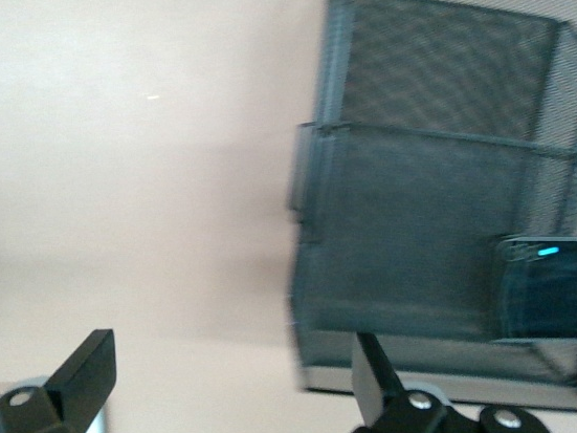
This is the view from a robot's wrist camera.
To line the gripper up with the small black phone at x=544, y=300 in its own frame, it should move 22.8 cm to the right and 3.9 cm down.
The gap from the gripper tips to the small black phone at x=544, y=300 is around 27.0 cm.
